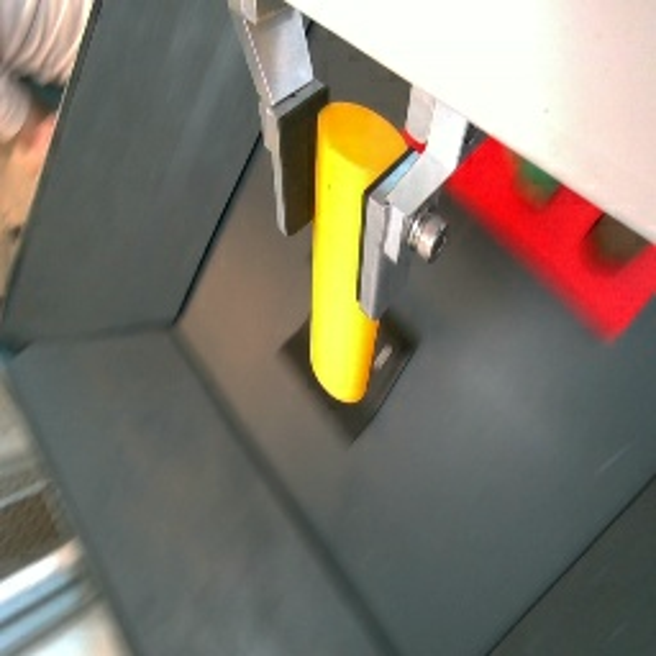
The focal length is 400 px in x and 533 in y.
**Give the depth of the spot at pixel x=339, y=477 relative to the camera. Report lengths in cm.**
47.7 cm

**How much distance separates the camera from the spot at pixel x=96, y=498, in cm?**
49.0 cm

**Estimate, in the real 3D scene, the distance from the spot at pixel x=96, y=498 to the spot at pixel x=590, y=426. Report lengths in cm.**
54.6 cm

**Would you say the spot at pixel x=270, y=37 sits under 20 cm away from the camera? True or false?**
true

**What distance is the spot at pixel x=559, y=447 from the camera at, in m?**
0.372 m

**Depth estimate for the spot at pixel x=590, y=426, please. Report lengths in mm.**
361 mm

